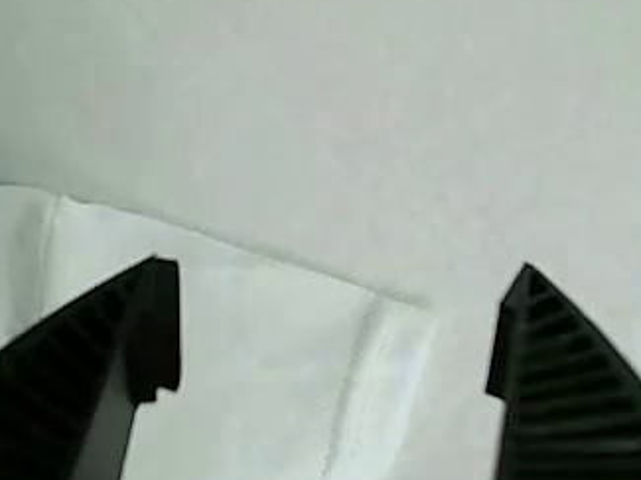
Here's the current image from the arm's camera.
So which is further, the point at (610, 471) or the point at (294, 151)? The point at (294, 151)
So which is further, the point at (119, 382) or the point at (464, 348)? The point at (464, 348)
how far is the point at (610, 471) from the point at (206, 222) in real life 160 millimetres
